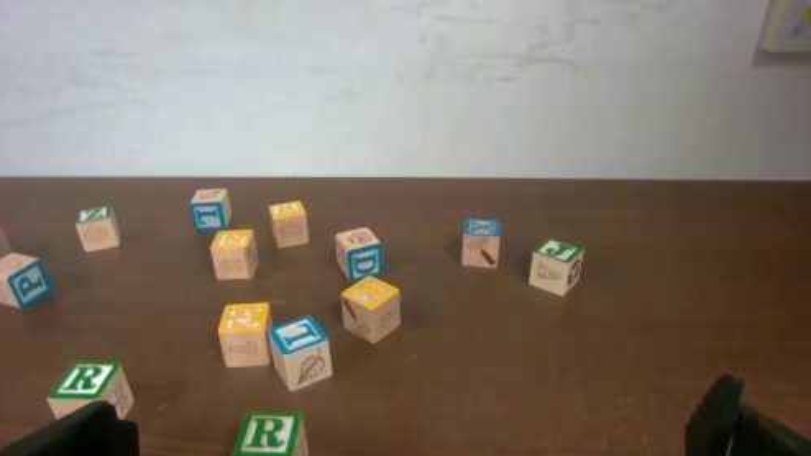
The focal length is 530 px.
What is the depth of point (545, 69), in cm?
56.3
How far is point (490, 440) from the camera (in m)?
0.30
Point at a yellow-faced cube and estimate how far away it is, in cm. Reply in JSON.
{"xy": [370, 300], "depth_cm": 36.7}
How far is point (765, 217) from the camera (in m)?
0.53
